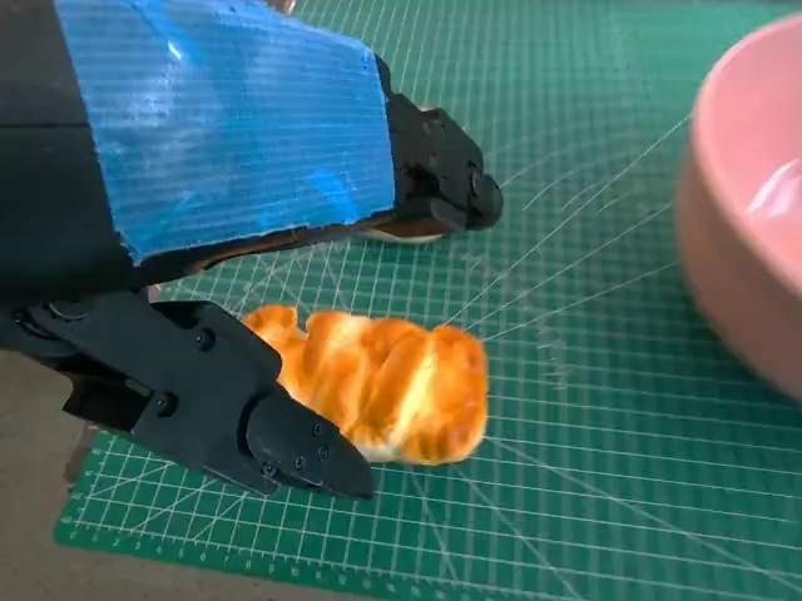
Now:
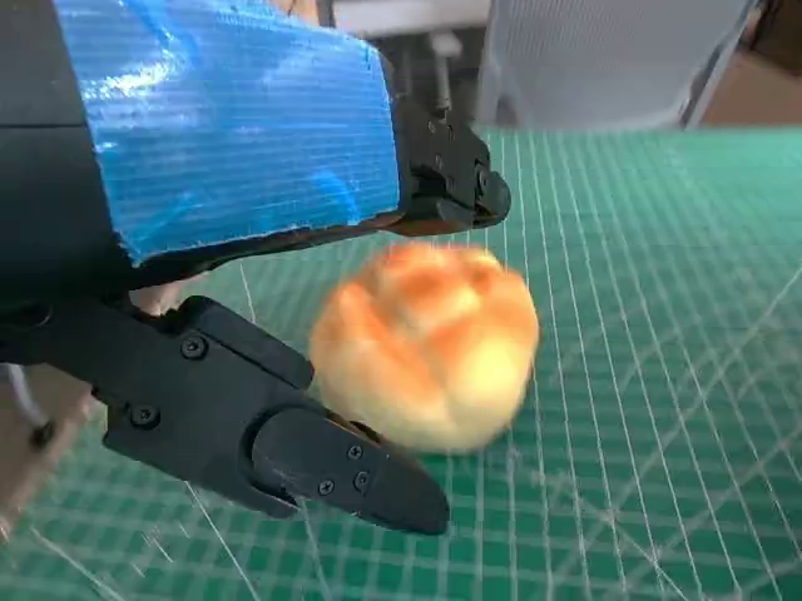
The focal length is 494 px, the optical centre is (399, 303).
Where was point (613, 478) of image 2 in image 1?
[508, 258]
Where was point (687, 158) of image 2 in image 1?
[630, 33]
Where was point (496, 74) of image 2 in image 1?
out of view
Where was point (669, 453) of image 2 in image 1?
[544, 246]
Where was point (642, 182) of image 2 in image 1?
[586, 56]
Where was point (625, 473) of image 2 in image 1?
[516, 256]
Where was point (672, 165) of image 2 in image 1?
[615, 40]
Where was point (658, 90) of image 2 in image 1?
out of view
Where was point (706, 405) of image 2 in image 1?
[575, 220]
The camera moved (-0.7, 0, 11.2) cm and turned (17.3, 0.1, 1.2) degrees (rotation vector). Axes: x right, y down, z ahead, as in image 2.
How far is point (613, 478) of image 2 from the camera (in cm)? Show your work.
Match in image 1: (508, 258)
Lens distortion: small
With the camera's turn undone = (508, 258) rotated by (-17.3, -0.1, -1.2) degrees = (510, 406)
Parallax in x = 510 - 613 = -103 px
Pixels from centre = 510 - 399 = 111 px
Depth = (focal length * move right - pixels from centre * move ahead) / parallax = (494 * (-0.7) - 111 * 11.2) / (-103) = (-345.8 - 1243.2) / (-103) = -1589 / (-103) = 15.4 cm
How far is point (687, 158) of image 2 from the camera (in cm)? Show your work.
Match in image 1: (630, 33)
Lens distortion: small
With the camera's turn undone = (630, 33) rotated by (-17.3, -0.1, -1.2) degrees = (601, 200)
Parallax in x = 601 - 687 = -86 px
Pixels from centre = 601 - 399 = 202 px
Depth = (focal length * move right - pixels from centre * move ahead) / parallax = (494 * (-0.7) - 202 * 11.2) / (-86) = (-345.8 - 2262.4) / (-86) = -2608.2 / (-86) = 30.3 cm
